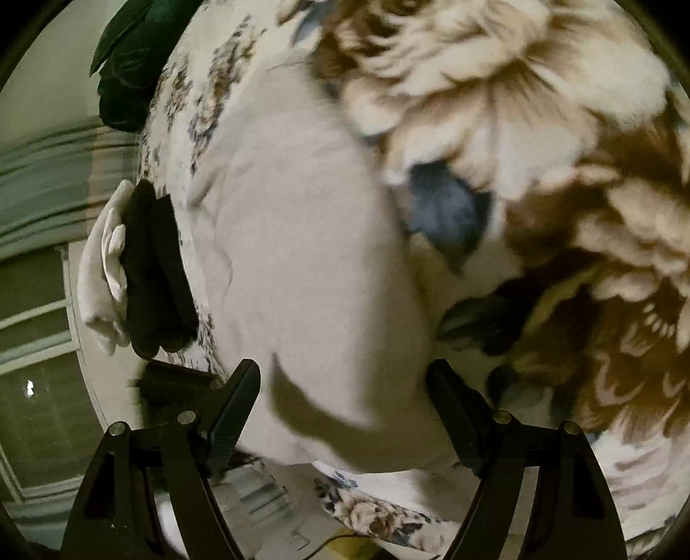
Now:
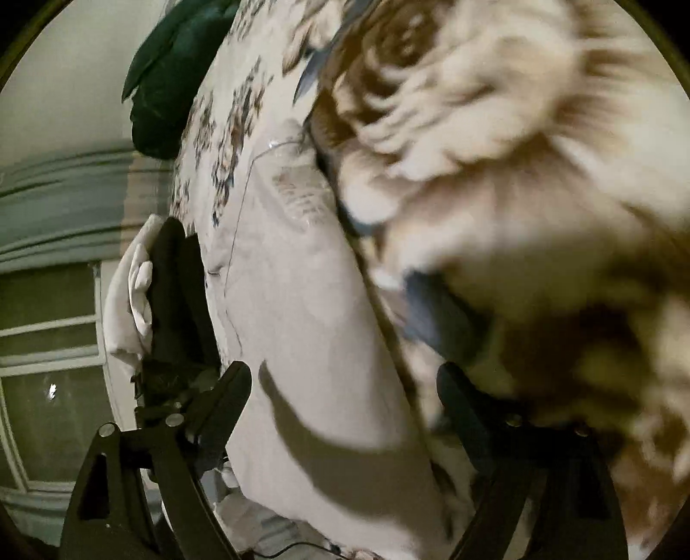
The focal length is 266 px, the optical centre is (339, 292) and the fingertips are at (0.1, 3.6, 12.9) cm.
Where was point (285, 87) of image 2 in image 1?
[281, 36]
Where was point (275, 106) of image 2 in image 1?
[270, 52]
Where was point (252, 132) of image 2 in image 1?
[242, 78]
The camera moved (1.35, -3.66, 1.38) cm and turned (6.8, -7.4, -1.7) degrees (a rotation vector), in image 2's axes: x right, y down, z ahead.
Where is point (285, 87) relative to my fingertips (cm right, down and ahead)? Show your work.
In image 1: (281, 36)
Lens distortion: too large to triangulate
Depth by eye ≈ 17.3 cm
Right of the camera ≈ -4.6 cm
Down from the camera ≈ -17.5 cm
Offset = (right, down, depth) - fingertips = (-4.6, -17.5, 17.3) - (0.1, 3.6, 12.9) = (-4.7, -21.1, 4.4) cm
Between the fingers? no
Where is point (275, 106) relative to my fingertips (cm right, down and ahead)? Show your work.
In image 1: (270, 52)
Lens distortion: too large to triangulate
Depth by eye ≈ 19.1 cm
Right of the camera ≈ -5.8 cm
Down from the camera ≈ -16.8 cm
Offset = (right, down, depth) - fingertips = (-5.8, -16.8, 19.1) - (0.1, 3.6, 12.9) = (-5.9, -20.4, 6.2) cm
Between the fingers? no
